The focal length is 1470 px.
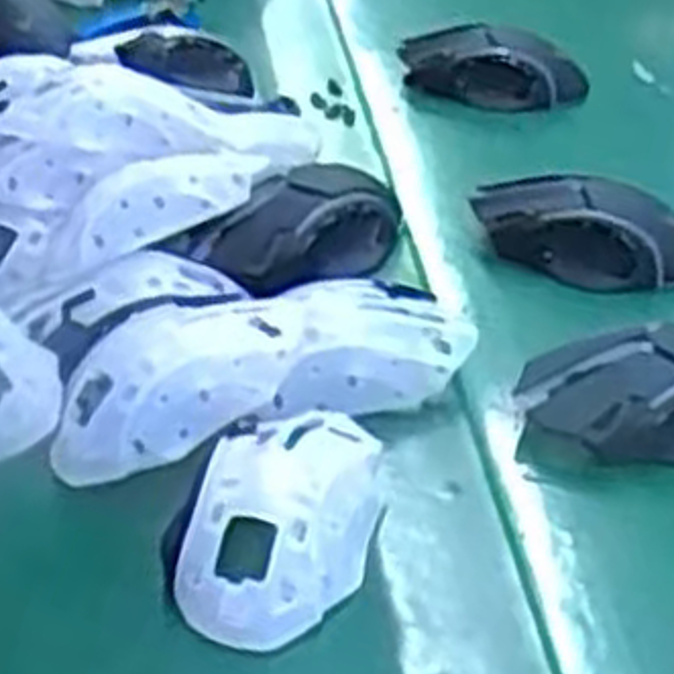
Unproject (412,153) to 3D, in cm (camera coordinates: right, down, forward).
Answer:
(4.8, -11.6, 92.1)

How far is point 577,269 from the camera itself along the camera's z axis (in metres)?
0.721

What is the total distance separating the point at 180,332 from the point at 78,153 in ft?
0.505

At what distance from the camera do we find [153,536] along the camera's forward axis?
22.23 inches

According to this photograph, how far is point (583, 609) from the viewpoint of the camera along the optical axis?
0.525 metres

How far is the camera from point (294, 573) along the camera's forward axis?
516 mm

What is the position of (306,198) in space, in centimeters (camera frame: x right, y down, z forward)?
(-1.5, -6.6, 70.0)

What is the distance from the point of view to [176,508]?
0.566m

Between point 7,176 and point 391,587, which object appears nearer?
point 391,587

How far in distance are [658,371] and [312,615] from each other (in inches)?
7.14

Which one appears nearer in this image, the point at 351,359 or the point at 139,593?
the point at 139,593

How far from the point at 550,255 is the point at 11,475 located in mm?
290

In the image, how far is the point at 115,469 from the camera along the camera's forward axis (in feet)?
1.892

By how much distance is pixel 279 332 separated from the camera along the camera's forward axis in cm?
60.5

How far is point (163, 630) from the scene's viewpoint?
528mm

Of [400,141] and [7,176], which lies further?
[400,141]

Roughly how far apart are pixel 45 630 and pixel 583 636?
7.44 inches

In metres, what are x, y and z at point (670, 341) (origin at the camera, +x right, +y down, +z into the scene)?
(0.140, 0.002, 0.615)

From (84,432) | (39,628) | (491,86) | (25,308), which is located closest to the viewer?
(39,628)

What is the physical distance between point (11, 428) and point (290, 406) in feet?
0.369

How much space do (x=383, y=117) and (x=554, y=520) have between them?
41.2 centimetres

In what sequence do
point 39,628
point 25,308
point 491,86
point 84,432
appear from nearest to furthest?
point 39,628
point 84,432
point 25,308
point 491,86

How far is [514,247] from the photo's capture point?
734 mm
